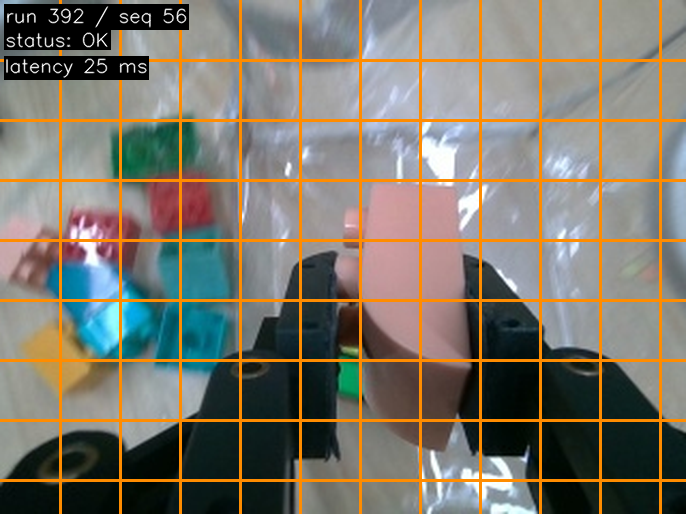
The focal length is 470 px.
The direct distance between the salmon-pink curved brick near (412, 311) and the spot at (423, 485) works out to 0.20 meters.
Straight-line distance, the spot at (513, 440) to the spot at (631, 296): 0.27 meters.
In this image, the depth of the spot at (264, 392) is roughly 0.06 meters.
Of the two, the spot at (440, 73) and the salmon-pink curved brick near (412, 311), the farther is the spot at (440, 73).
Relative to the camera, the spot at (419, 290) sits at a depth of 0.09 meters.
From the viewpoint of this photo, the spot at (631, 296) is 0.29 meters away.
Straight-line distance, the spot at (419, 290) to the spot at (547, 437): 0.03 meters.
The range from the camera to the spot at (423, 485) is 0.25 meters.
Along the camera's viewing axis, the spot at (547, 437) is 0.07 meters out.
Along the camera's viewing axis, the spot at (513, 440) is 0.08 meters out.
